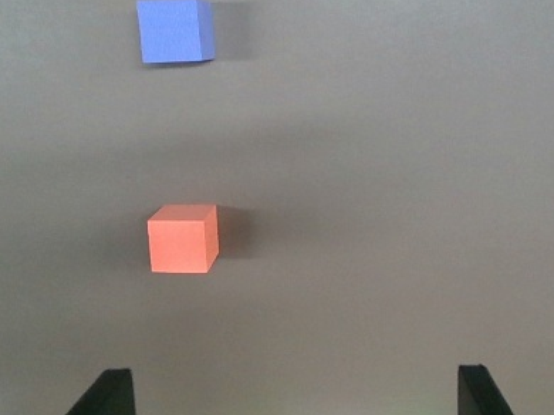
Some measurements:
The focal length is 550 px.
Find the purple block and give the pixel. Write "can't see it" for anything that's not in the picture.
<174, 31>
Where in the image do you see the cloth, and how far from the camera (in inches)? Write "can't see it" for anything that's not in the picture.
can't see it
